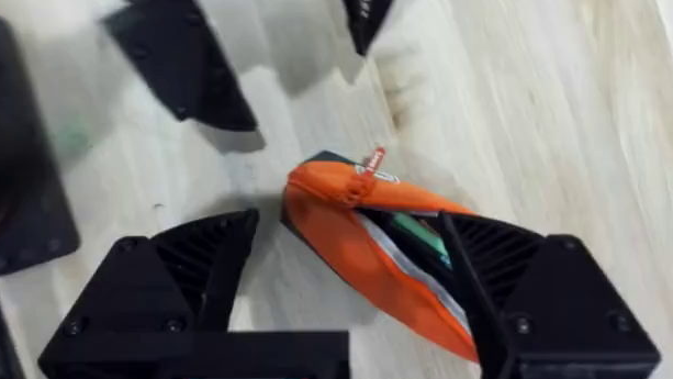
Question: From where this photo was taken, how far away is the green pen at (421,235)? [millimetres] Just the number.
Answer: 313

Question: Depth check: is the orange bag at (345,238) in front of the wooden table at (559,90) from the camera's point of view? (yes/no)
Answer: Yes

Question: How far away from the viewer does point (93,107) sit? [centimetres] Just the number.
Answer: 34.3

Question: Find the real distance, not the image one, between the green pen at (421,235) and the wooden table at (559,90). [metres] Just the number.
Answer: 0.231

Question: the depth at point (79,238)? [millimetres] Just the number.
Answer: 340

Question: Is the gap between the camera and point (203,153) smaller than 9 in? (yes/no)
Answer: No

